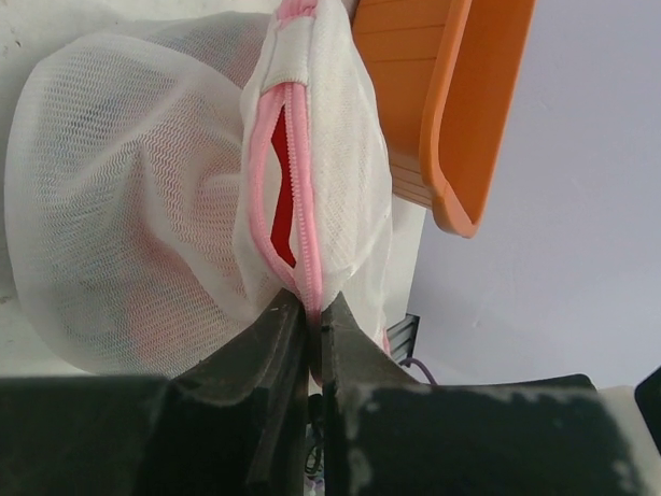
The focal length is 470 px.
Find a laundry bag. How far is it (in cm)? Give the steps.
Location: (200, 184)
Opposite edges: (5, 211), (386, 156)
Apparent size = sqrt((386 - 5)^2 + (211 - 156)^2) = 385 px
True size ≈ 13.8 cm
Distance from the camera = focal length * true size / apparent size = 470 * 13.8 / 385 = 16.8 cm
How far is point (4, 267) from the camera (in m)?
0.190
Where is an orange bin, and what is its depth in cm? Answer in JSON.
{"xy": [438, 28], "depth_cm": 32.7}
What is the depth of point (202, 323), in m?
0.166
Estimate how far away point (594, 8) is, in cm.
66.5
